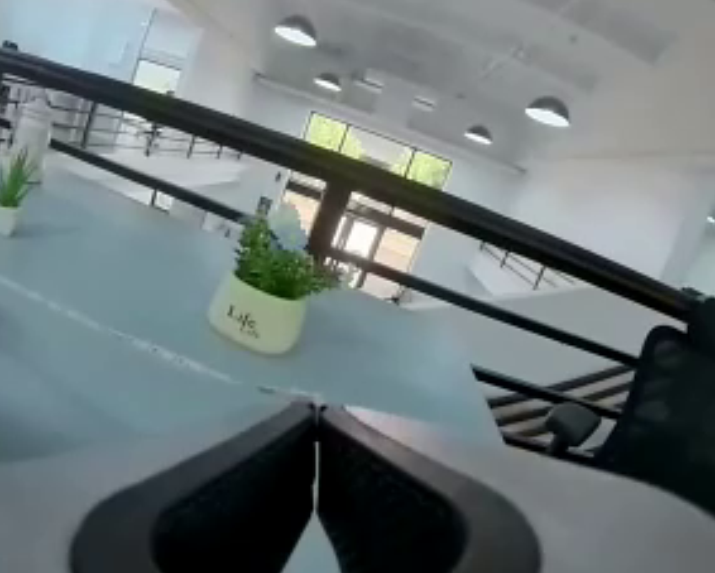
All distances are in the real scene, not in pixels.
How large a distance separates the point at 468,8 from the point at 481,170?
2830 millimetres

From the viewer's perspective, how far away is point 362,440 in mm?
92

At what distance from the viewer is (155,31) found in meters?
4.314

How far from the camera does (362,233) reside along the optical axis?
6.476m

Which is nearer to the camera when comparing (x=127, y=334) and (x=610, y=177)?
(x=127, y=334)

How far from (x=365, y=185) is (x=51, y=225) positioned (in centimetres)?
65.1

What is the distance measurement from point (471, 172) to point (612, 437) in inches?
234.15

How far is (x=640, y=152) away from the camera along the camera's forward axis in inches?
145.65

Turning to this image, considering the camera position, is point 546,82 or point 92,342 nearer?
point 92,342

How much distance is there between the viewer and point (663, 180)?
339.9 centimetres

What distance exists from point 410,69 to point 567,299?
4.490m

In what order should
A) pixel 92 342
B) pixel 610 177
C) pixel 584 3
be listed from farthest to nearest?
pixel 610 177 > pixel 584 3 > pixel 92 342

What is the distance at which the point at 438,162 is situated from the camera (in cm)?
628.1

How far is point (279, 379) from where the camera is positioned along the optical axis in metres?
0.447

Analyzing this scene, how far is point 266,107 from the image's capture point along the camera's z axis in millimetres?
5832

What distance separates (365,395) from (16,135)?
2.757 feet

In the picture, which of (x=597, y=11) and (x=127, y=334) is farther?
(x=597, y=11)

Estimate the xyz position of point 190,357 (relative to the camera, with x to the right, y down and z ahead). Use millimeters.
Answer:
(-187, 85, 414)

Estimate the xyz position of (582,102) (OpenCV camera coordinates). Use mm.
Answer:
(3318, -2533, 4751)

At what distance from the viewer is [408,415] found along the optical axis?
485 millimetres

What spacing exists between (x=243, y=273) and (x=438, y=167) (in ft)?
20.714

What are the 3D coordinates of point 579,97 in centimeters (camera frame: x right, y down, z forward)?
(335.3, -266.1, 483.8)

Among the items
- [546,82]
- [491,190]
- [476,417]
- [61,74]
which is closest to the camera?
[476,417]
